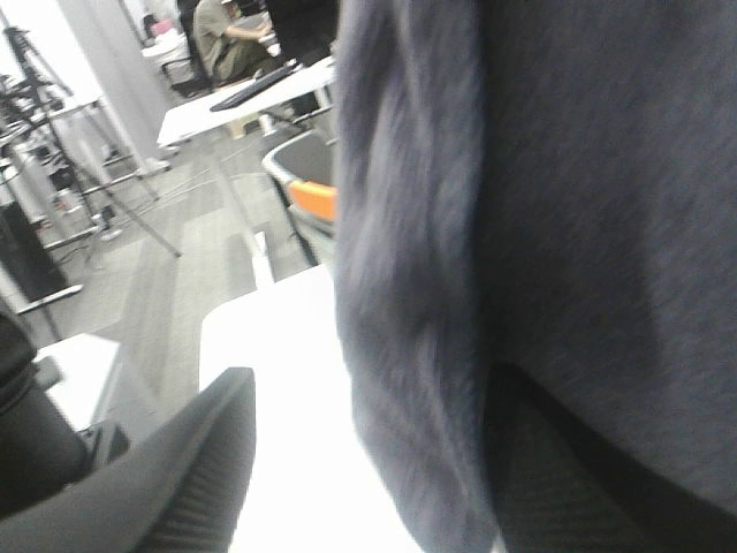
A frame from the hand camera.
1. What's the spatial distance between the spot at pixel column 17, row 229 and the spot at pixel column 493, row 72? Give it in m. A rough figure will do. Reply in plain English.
Close to 3.5 m.
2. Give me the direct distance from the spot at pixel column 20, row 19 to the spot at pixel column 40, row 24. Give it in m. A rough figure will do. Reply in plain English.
Best guess: 0.1 m.
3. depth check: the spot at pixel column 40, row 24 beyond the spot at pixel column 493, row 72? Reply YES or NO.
YES
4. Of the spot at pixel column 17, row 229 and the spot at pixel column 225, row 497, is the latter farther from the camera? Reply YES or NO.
NO
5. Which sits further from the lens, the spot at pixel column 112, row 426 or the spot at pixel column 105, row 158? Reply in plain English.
That would be the spot at pixel column 105, row 158.
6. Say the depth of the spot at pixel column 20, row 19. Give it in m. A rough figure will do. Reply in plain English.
3.6 m, roughly.
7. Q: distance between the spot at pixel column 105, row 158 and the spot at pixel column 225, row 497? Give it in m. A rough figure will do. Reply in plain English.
It comes to 4.7 m.
